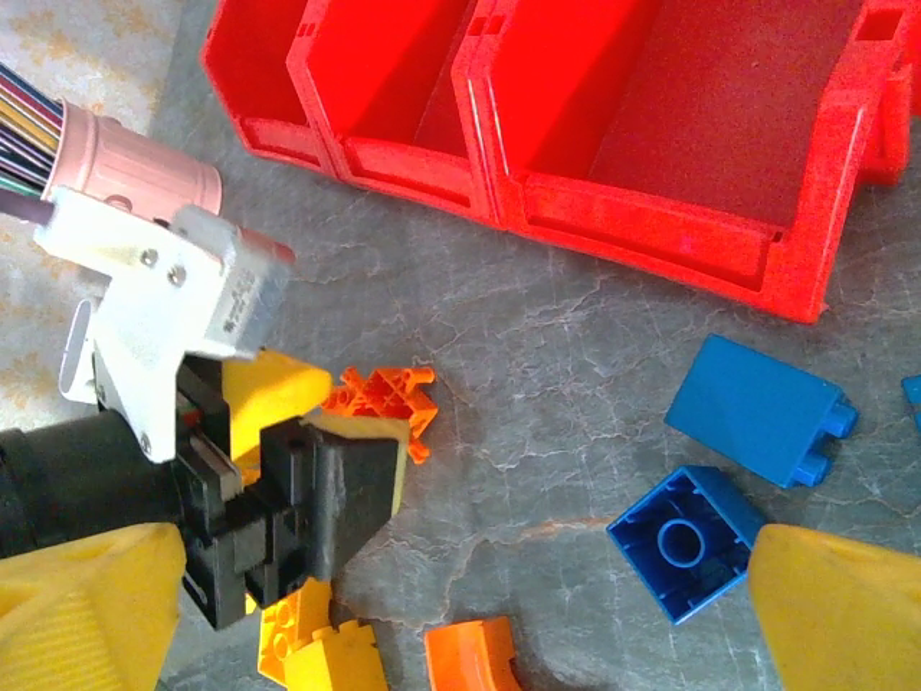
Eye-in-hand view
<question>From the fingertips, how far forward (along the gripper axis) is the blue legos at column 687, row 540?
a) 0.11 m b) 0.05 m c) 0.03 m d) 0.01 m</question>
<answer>b)</answer>
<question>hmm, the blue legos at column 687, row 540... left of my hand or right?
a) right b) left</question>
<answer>a)</answer>
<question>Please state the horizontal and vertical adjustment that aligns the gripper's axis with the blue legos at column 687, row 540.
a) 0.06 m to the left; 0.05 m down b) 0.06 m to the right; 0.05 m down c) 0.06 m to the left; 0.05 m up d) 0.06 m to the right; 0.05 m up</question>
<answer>b)</answer>
